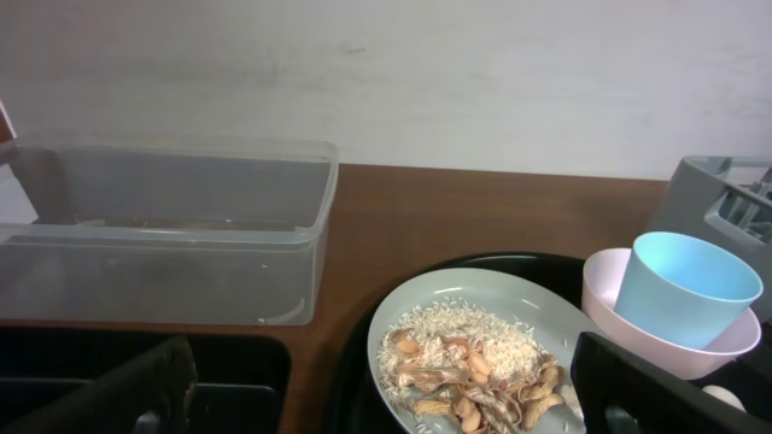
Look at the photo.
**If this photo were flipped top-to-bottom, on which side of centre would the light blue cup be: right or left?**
right

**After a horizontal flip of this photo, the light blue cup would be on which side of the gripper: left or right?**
left

